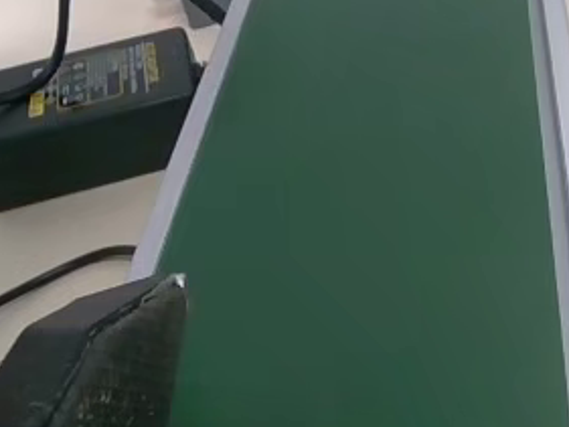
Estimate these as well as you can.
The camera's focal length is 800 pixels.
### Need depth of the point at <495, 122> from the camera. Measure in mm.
179

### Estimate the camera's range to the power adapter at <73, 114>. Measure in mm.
299

